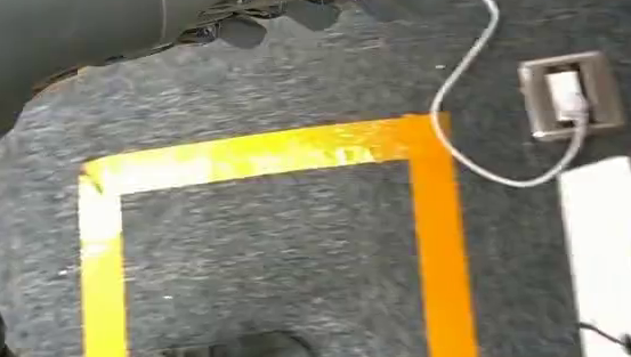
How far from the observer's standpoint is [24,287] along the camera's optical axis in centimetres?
83.7

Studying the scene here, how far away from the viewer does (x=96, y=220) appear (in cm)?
85.1

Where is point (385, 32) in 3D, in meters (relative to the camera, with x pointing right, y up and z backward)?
(0.128, 0.269, -0.882)

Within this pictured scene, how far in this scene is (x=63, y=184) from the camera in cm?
86.5

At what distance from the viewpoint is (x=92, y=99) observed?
0.89m

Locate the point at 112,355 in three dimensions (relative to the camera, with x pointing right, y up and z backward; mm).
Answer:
(-331, -288, -816)

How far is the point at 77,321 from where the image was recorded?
2.713 ft

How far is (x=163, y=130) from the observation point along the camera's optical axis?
34.45 inches

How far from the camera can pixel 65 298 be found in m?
0.83

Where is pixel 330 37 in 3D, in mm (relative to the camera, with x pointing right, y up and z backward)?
(28, 261, -886)

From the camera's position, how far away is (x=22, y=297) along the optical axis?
835mm

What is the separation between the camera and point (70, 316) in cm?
82.9
